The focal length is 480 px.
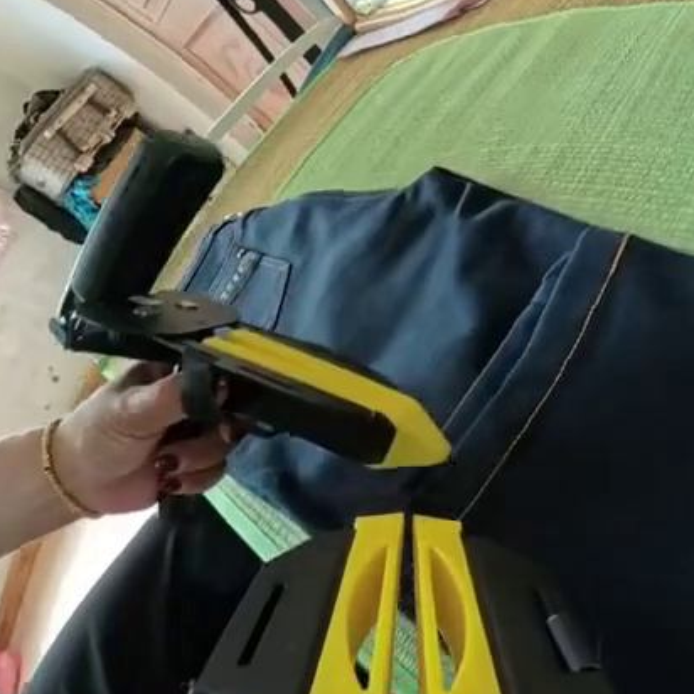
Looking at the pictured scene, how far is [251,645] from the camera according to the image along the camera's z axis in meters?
0.07

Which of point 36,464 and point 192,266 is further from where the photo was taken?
point 192,266

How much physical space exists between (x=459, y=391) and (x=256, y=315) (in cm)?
24.6

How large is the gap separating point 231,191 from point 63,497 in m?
0.70

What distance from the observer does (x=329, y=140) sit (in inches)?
26.23

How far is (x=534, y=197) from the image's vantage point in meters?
0.33

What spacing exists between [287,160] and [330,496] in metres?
0.60

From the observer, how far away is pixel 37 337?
2.50 meters

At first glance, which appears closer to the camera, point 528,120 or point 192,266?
point 528,120

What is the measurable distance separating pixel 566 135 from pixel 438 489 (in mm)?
303

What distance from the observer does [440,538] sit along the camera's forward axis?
0.331 feet

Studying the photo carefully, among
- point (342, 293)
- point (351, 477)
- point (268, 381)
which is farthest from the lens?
point (342, 293)

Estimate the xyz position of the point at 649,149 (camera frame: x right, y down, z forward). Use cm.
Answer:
(19.7, -15.6, 29.2)

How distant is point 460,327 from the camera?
0.917ft

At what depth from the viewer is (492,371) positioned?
0.25 m

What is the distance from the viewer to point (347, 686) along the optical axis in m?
0.06

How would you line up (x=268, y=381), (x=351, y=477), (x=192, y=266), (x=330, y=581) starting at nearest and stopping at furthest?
(x=330, y=581)
(x=268, y=381)
(x=351, y=477)
(x=192, y=266)

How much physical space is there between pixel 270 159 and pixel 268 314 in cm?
46.3

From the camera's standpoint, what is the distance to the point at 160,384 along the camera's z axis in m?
0.19

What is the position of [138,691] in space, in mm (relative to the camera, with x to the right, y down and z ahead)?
(-163, 230, 266)

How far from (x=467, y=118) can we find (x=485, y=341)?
308mm

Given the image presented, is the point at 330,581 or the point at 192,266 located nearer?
the point at 330,581

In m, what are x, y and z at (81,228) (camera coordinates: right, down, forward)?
(-1.330, -0.692, 2.322)
